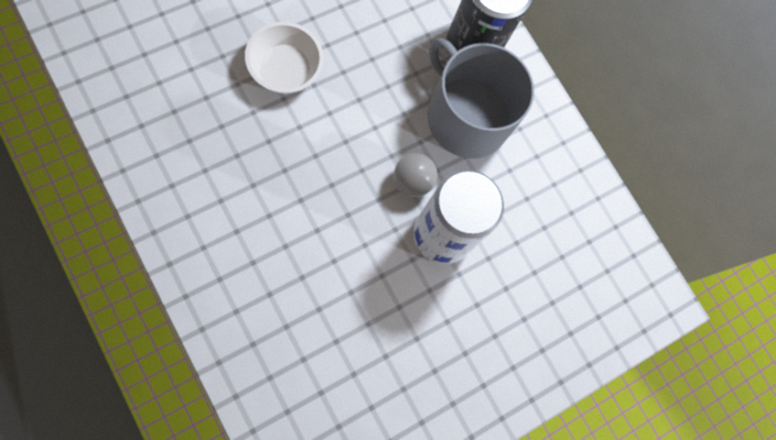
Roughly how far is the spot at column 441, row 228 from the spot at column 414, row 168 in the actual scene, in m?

~0.102 meters.

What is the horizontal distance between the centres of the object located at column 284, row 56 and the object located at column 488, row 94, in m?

~0.214 meters.

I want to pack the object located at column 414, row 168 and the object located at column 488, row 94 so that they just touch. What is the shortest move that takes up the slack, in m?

~0.032 meters.

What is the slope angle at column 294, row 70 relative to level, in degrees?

~0°.

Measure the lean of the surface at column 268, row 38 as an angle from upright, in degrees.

~24°.

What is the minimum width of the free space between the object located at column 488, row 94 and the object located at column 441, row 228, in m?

~0.059 meters.

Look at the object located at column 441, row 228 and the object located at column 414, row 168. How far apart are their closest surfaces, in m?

~0.011 meters.

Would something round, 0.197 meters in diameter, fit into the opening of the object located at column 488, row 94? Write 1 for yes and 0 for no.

0

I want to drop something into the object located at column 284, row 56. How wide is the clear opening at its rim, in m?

~0.075 meters.

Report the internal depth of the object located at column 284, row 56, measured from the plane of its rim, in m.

~0.024 meters.

